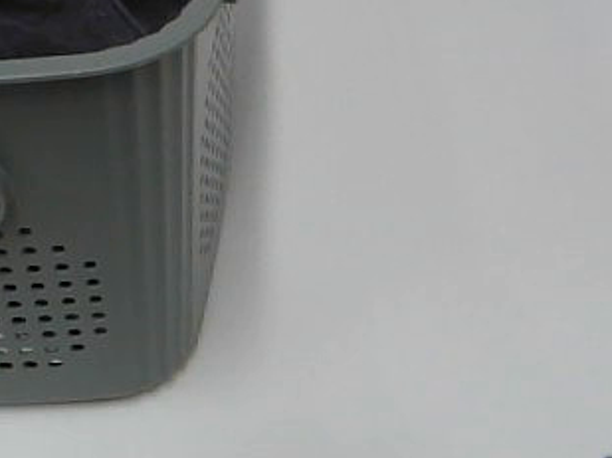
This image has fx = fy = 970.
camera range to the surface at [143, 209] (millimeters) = 339
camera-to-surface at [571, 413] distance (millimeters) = 439
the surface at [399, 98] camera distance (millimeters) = 589
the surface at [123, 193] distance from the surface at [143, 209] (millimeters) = 12
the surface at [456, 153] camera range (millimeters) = 557
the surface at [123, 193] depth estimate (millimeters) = 329
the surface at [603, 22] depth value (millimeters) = 651
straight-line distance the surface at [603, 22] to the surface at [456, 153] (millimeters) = 165
